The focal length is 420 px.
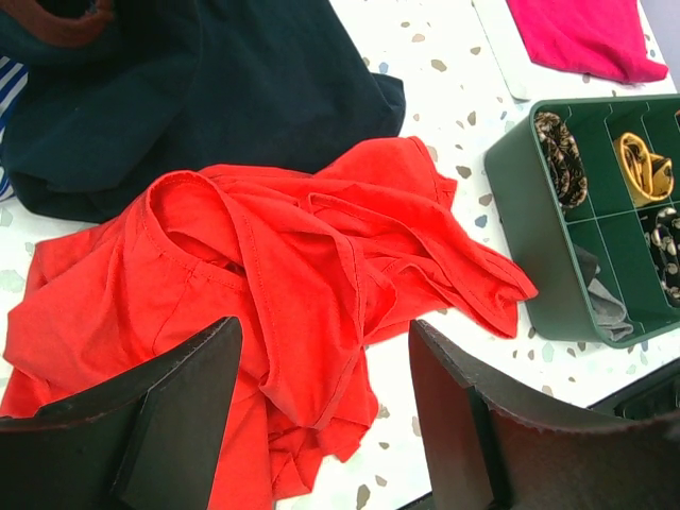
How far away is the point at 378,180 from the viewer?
372 mm

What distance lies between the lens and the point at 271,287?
10.79 inches

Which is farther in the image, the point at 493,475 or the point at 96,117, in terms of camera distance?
the point at 96,117

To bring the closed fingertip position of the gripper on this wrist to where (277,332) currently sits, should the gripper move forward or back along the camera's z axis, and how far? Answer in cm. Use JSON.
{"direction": "forward", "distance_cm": 12.5}

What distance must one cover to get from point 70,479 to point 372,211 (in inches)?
12.17

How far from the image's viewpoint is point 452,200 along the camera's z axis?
1.360ft

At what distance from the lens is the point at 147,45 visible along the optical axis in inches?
9.17

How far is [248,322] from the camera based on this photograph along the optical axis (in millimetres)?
271

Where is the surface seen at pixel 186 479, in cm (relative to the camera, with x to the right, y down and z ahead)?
(-3.7, 5.2, 9.6)

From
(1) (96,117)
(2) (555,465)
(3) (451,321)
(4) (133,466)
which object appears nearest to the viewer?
(2) (555,465)

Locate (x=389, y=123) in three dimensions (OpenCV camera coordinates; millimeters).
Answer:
(40, -125, 385)

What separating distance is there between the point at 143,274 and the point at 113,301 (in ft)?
0.082

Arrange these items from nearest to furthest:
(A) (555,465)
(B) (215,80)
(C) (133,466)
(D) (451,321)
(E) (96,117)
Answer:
1. (A) (555,465)
2. (C) (133,466)
3. (E) (96,117)
4. (B) (215,80)
5. (D) (451,321)

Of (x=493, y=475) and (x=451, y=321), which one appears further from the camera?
(x=451, y=321)

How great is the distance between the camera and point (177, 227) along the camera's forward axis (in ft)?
0.862

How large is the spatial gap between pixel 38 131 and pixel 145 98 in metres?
0.078

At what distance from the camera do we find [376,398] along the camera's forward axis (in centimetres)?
35.3

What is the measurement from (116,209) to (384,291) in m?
0.210

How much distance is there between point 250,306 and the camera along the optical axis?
273 mm

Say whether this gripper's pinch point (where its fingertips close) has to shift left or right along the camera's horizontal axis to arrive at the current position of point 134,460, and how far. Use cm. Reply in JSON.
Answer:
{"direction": "left", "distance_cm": 2.9}

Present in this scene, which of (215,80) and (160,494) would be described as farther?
(215,80)

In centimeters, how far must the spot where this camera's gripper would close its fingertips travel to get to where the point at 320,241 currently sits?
13.3

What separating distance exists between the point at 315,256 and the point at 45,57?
7.16 inches

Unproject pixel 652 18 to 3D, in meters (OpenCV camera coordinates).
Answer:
(0.493, -0.386, 0.662)

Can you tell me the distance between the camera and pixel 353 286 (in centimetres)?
26.7

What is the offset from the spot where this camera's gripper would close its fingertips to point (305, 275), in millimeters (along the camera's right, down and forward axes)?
(-20, -13, 131)

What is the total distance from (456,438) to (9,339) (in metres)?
0.286
